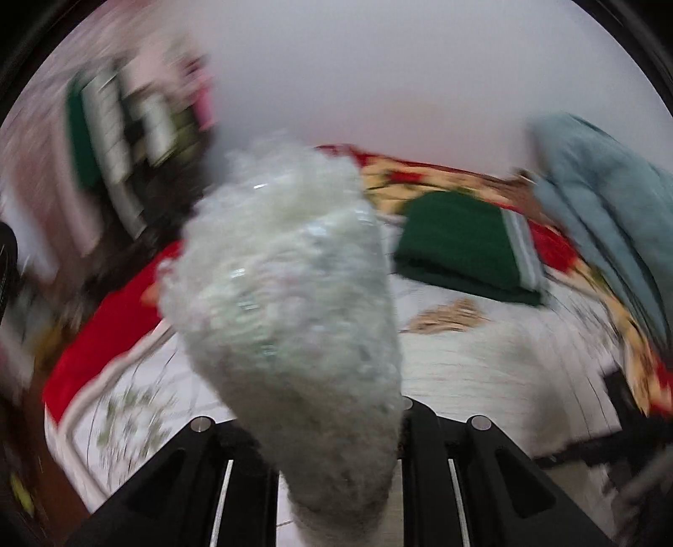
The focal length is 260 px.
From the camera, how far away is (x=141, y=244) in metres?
1.274

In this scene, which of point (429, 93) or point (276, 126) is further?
point (276, 126)

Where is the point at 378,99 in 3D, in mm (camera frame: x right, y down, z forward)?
(182, -837, 937)

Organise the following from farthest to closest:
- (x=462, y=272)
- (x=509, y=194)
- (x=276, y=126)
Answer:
1. (x=276, y=126)
2. (x=509, y=194)
3. (x=462, y=272)

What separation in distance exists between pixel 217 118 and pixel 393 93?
107.4 cm

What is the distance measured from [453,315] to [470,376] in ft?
0.357

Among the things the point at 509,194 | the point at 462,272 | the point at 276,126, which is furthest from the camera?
the point at 276,126

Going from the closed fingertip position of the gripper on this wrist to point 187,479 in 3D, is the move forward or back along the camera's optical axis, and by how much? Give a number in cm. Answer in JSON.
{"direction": "back", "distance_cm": 8.9}

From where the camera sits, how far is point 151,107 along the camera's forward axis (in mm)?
764

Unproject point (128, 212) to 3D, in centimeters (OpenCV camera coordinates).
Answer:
(-108.1, -37.9, 97.9)

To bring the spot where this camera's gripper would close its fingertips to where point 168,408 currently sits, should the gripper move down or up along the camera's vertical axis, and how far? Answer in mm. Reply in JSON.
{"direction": "down", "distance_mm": 130}

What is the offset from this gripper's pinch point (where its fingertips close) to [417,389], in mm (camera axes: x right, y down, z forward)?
(101, 95, 169)

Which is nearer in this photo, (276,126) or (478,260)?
(478,260)

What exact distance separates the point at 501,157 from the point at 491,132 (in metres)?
0.122

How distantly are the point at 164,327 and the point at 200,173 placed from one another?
5.475ft

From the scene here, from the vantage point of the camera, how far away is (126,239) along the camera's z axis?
113.5cm

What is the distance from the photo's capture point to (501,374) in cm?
29.6

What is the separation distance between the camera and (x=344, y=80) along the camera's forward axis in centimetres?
91.6

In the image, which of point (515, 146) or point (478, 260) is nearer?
point (478, 260)

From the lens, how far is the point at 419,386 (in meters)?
0.301

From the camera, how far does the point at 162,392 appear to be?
28.5cm

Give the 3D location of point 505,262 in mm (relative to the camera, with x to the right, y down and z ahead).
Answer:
(326, -46, 426)

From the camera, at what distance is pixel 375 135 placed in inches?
41.91

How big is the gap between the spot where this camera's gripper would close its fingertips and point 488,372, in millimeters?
284

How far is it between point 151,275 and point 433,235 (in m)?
0.630

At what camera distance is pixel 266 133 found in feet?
4.062

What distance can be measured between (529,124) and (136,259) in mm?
2246
